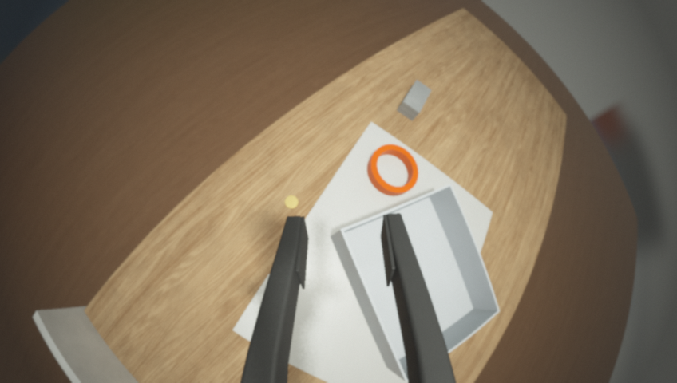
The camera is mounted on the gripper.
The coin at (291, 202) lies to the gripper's left.
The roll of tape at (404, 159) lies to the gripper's right.
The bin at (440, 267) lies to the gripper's right.
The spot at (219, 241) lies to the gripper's left.
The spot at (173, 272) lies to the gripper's left.
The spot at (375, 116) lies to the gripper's right.
